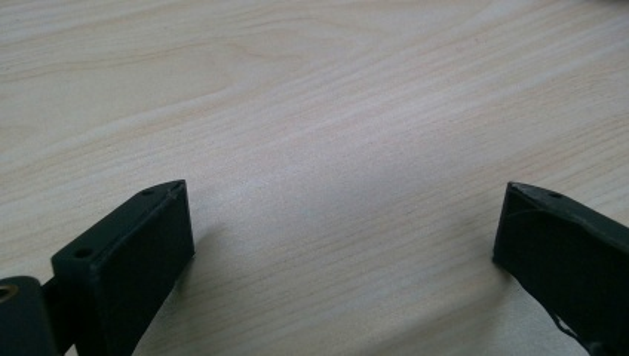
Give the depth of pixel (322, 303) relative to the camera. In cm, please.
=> roughly 9.5cm
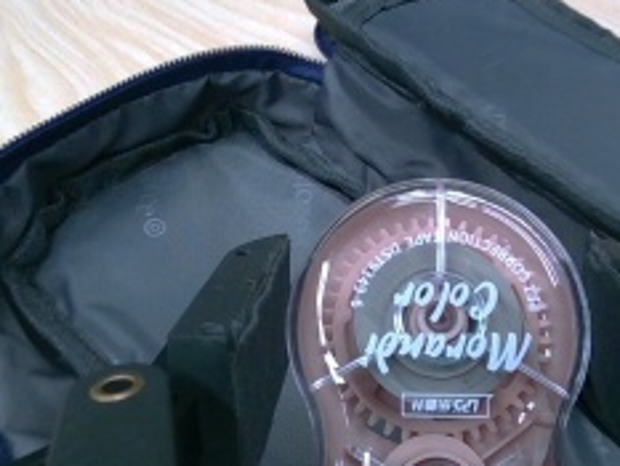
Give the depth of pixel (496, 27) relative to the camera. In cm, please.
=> roughly 20.4cm
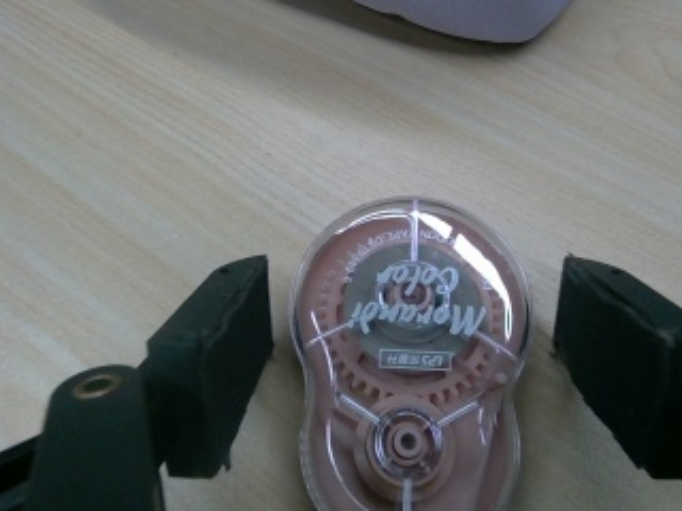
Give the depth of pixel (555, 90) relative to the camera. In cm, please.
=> roughly 13.8cm
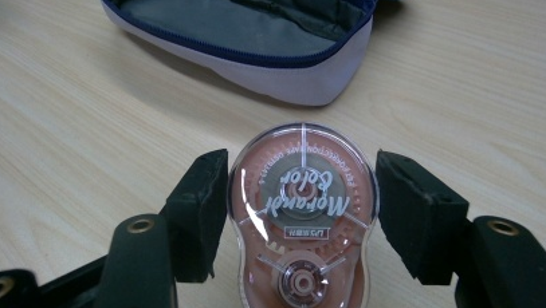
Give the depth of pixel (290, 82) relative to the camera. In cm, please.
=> roughly 17.6cm
